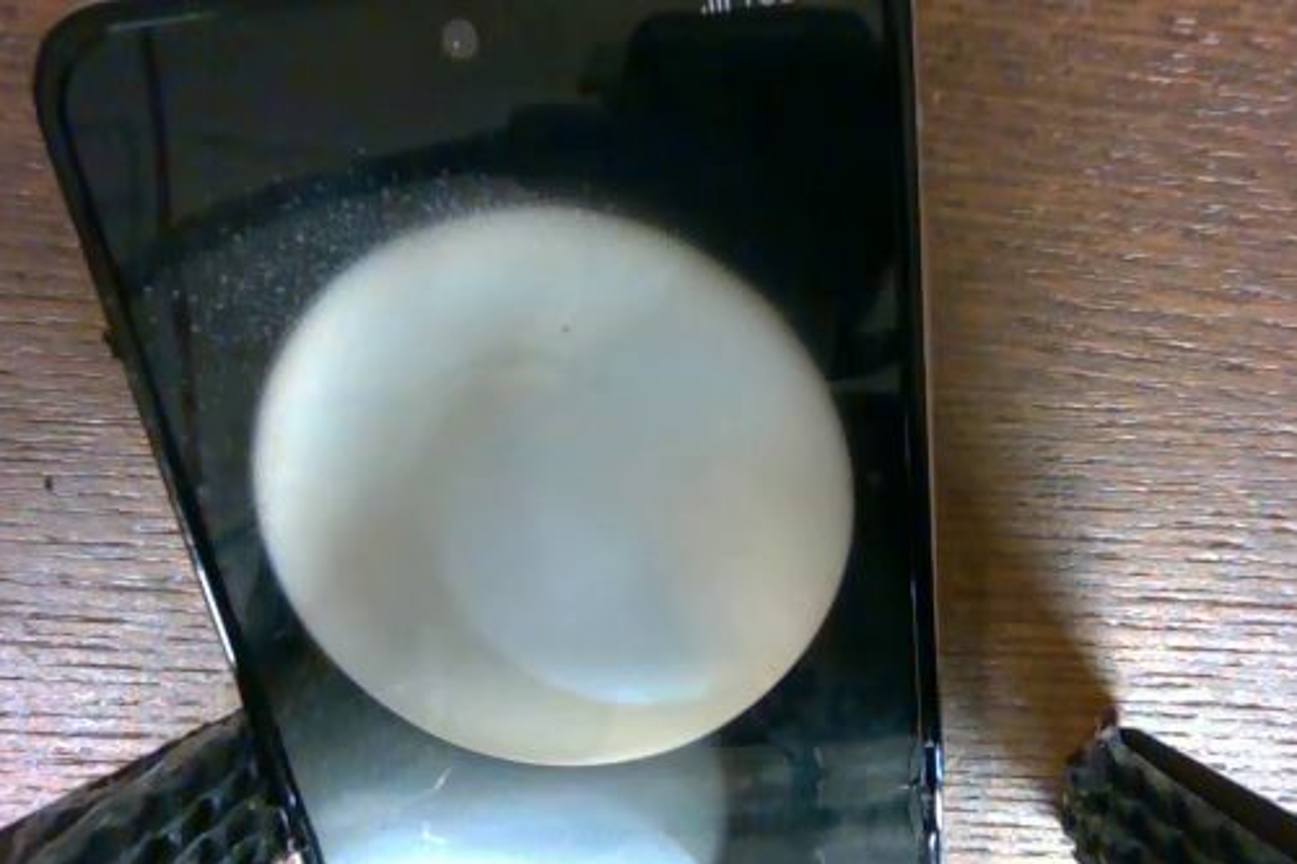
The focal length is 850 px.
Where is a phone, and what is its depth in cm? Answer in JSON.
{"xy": [276, 131], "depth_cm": 7.7}
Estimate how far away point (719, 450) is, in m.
0.08
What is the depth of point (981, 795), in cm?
10.0
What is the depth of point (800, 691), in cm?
9.3
